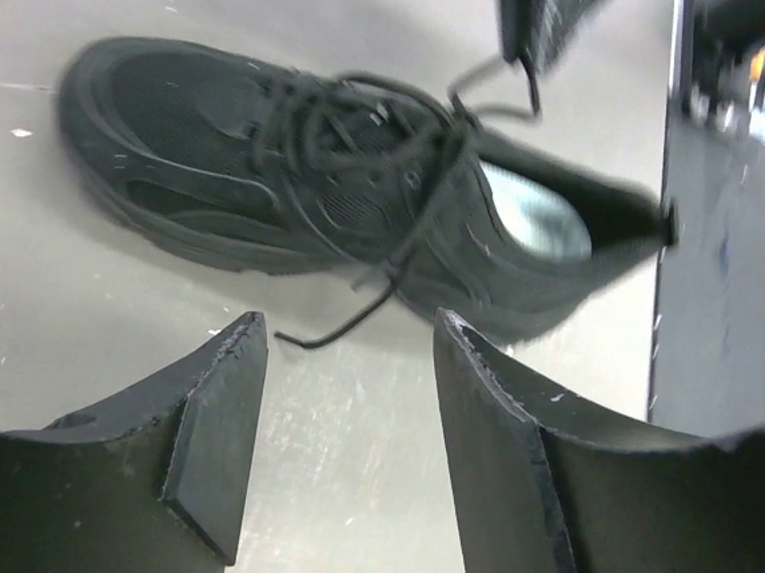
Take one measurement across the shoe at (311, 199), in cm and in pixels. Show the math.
Real span ≈ 25.5 cm
Opposite edges: (87, 182), (673, 228)
Span in pixels = √((673 − 87)² + (228 − 182)²) = 588 px
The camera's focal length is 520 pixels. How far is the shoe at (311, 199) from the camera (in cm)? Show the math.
Depth = focal length × real span ÷ span in pixels = 520 × 25.5 ÷ 588 = 22.6 cm
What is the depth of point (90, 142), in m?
0.209
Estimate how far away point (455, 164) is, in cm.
19.6
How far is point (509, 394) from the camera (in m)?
0.087
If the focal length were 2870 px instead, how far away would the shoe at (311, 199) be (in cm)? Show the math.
Depth = focal length × real span ÷ span in pixels = 2870 × 25.5 ÷ 588 = 124.5 cm
